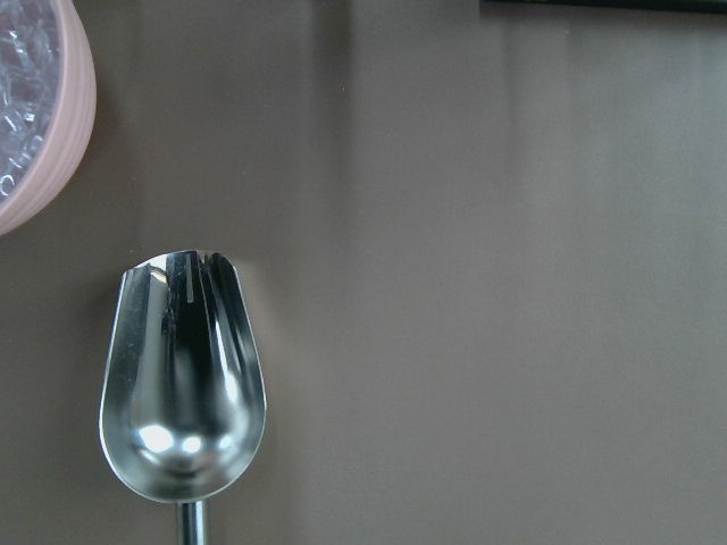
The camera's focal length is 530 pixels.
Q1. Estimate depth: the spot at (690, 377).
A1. Around 13.8 inches.

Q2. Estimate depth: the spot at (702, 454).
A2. Around 13.8 inches.

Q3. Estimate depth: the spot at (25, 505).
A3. Around 13.5 inches.

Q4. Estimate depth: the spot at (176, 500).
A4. Around 11.9 inches.

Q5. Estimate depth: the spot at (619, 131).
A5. Around 13.6 inches.

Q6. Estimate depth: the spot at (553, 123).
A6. Around 13.5 inches.

